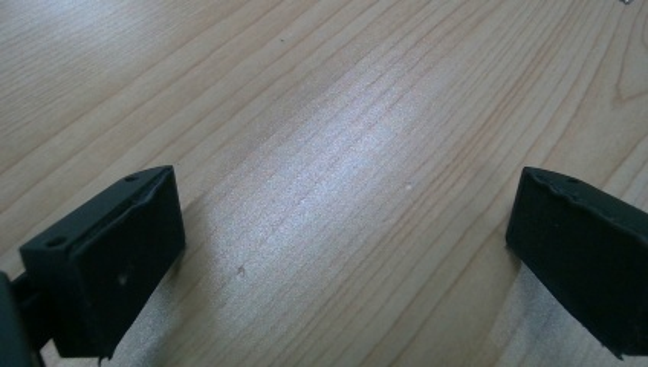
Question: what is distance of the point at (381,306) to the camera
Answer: Around 90 millimeters.

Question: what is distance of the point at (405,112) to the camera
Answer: Around 113 millimeters.

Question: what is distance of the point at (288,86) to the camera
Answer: Around 117 millimeters.

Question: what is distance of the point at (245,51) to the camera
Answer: Around 123 millimeters.

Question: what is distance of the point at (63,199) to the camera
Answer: Around 100 millimeters.

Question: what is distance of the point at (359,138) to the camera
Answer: Around 109 millimeters.

